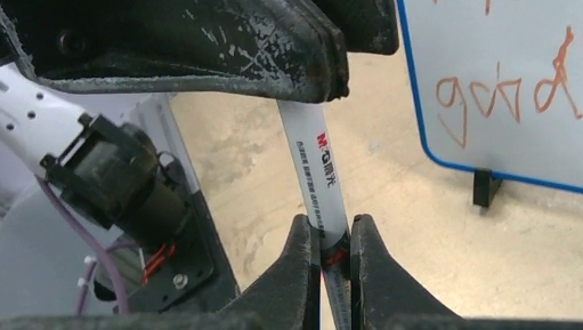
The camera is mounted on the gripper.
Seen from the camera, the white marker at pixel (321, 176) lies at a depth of 0.123 m.
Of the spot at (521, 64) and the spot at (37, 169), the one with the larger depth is the spot at (37, 169).
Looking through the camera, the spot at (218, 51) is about 0.098 m away.
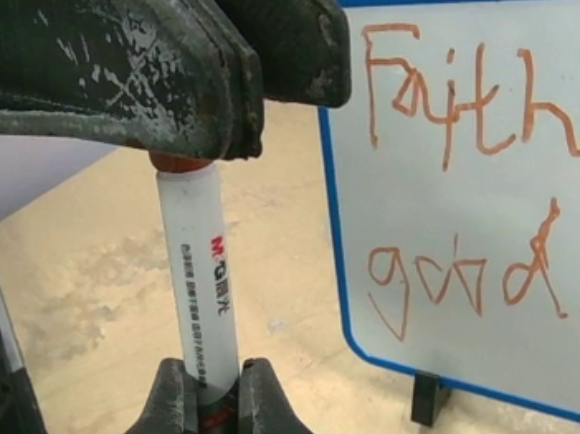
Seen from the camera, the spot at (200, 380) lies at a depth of 0.126 m.
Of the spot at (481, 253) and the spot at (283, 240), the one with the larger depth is the spot at (283, 240).
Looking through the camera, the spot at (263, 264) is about 0.556 m away.
